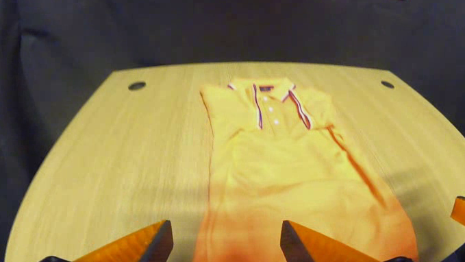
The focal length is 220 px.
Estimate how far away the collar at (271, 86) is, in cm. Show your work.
True span ≈ 12.2 cm
Edge pixels: (239, 78), (290, 91)
Apparent span = √((290 − 239)² + (91 − 78)²) = 53 px
Depth = focal length × true span ÷ apparent span = 220 × 12.2 ÷ 53 = 50.6 cm
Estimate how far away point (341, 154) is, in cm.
33.1
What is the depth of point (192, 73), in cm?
58.7
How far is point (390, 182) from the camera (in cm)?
27.5
